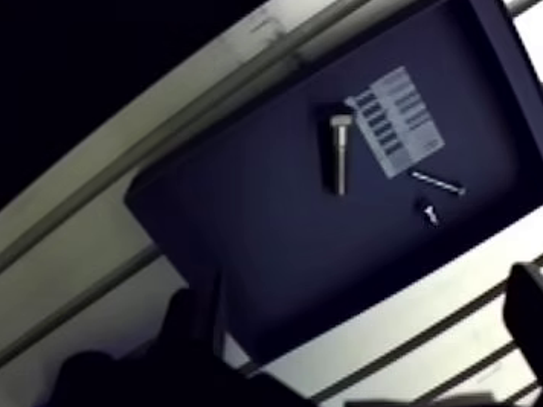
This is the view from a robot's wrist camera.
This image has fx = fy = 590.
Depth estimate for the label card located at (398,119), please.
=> Around 296 millimetres
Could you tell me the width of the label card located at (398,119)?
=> Around 37 millimetres
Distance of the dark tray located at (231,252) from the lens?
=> Around 325 millimetres
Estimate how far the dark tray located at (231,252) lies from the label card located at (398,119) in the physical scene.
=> Around 116 millimetres
